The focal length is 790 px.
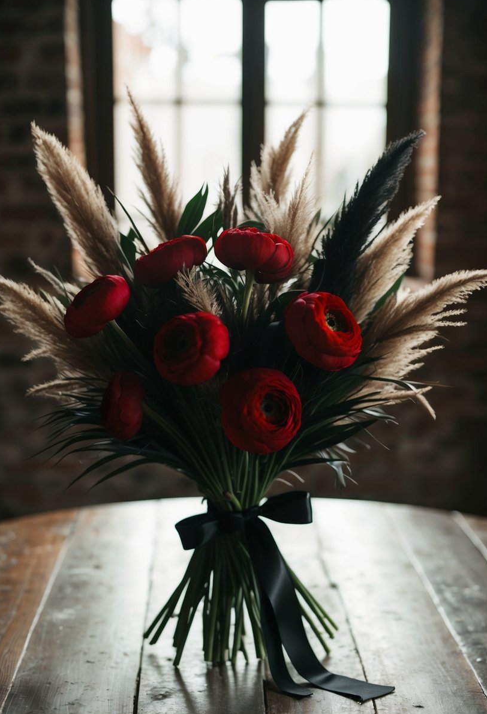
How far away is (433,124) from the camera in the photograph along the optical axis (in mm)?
3098

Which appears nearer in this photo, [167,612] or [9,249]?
[167,612]

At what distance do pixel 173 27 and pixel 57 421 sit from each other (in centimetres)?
257

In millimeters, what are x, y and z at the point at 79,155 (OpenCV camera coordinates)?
(-649, -796, 3120)

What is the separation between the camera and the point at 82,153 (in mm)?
3170

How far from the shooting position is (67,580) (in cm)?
142

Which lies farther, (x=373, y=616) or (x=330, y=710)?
(x=373, y=616)

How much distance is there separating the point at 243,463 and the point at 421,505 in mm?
2318

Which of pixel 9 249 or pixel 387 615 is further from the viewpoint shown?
pixel 9 249

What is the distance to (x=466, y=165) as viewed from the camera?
3.05 m

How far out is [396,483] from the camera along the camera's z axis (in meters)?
3.22

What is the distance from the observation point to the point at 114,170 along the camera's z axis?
3.31 m

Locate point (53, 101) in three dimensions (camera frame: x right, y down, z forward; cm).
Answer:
(-73, -98, 303)

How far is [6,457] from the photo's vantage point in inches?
126

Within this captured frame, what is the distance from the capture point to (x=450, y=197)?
307 cm

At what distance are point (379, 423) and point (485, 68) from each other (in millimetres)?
1414

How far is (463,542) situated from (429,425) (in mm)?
1591

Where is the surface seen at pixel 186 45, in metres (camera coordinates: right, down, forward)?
(-0.24, -1.28, 3.25)

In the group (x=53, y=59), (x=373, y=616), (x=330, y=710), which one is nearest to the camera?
(x=330, y=710)

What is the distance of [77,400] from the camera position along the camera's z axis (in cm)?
115

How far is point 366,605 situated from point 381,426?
1.80 metres

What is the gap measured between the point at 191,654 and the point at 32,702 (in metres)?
0.24

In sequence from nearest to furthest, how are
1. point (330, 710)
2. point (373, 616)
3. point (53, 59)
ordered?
point (330, 710) → point (373, 616) → point (53, 59)
